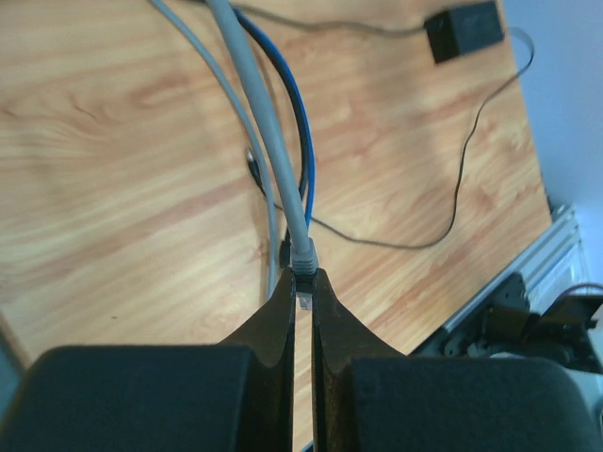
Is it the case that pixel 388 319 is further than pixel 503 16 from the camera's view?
No

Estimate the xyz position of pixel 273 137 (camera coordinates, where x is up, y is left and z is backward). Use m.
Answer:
(0.029, 0.011, -0.115)

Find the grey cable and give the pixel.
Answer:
(268, 141)

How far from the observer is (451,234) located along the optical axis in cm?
48.6

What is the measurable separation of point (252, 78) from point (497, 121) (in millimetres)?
533

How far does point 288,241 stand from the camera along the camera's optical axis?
348 millimetres

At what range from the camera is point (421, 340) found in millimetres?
456

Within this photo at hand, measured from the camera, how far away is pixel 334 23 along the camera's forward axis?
38.4 centimetres

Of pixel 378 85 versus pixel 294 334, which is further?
pixel 378 85

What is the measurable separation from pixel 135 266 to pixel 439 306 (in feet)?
1.198

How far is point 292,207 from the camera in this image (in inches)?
4.59

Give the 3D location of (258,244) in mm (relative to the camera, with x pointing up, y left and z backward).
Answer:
(-15, 46, -342)

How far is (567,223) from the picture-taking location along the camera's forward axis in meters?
0.648

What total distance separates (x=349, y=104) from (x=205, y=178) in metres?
0.179

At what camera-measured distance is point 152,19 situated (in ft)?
0.957

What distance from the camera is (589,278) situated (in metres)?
0.698

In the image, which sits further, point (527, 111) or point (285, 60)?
point (527, 111)

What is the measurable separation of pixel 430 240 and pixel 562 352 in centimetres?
18.6
